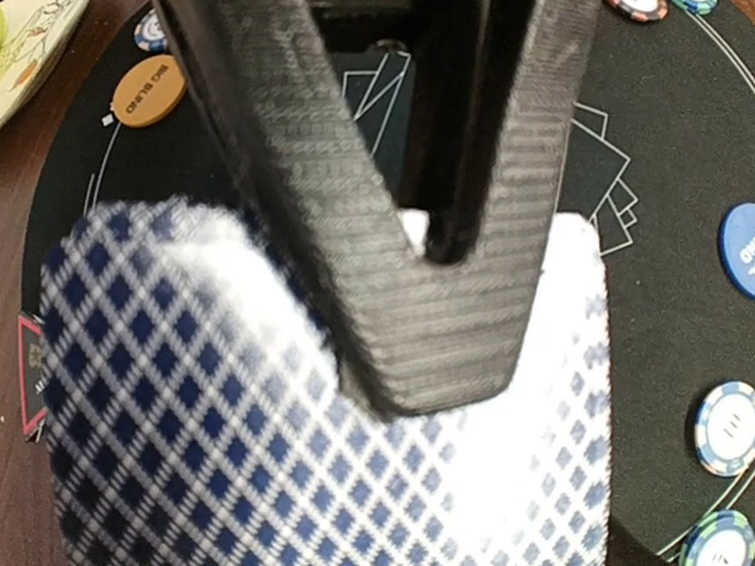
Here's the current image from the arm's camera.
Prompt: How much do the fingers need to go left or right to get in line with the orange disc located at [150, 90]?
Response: 132mm to the left

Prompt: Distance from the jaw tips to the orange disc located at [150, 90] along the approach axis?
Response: approx. 186mm

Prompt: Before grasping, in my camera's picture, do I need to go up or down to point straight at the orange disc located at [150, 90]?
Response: up

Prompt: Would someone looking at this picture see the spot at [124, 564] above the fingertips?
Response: no

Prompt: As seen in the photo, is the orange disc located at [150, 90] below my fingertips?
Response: no

